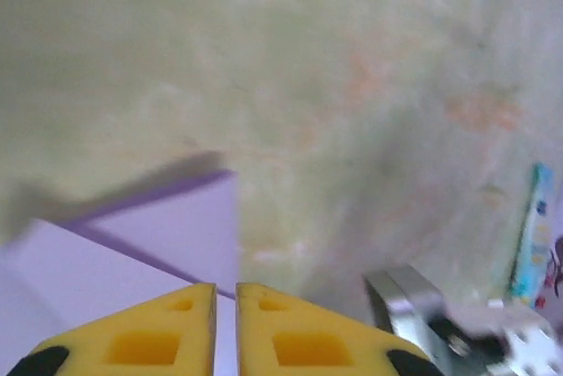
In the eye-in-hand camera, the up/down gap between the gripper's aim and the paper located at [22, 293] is 1.2 inches down.
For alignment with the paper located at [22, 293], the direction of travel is left.
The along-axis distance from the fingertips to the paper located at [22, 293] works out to 0.8 inches.
